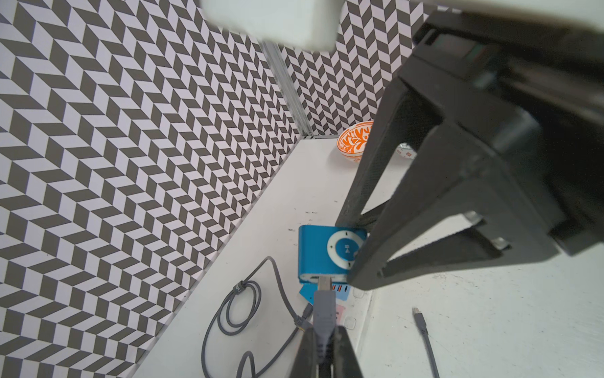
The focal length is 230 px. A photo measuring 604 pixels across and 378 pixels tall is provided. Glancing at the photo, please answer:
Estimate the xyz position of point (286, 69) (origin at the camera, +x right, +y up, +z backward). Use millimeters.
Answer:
(-38, 303, -650)

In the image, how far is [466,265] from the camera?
94 mm

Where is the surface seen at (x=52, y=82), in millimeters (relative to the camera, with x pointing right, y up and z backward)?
(-344, 137, -348)

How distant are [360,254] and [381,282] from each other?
0.021 metres

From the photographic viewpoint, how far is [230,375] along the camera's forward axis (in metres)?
0.347

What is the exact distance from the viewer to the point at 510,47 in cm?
6.3

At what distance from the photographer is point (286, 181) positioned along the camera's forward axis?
0.610 metres

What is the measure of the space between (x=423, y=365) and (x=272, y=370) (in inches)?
8.35

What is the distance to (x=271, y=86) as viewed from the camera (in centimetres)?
65.1

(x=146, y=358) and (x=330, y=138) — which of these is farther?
(x=330, y=138)

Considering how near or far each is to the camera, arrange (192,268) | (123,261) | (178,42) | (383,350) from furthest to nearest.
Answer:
(192,268)
(178,42)
(123,261)
(383,350)

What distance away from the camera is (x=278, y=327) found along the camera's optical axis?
36.6cm

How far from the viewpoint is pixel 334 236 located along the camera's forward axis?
135 millimetres

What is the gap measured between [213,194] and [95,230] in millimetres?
212

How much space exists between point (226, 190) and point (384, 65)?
461 millimetres

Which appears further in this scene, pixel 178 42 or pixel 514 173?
pixel 178 42

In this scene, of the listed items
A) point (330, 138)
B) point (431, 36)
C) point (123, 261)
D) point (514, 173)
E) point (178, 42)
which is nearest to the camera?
point (514, 173)

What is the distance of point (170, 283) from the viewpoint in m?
0.485

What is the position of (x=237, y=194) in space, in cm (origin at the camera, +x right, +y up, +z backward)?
(-16.3, -1.8, -59.6)

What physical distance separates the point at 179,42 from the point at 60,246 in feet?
1.252

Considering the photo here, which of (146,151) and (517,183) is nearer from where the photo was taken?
(517,183)

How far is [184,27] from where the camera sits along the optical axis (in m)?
0.469

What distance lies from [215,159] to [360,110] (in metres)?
0.397
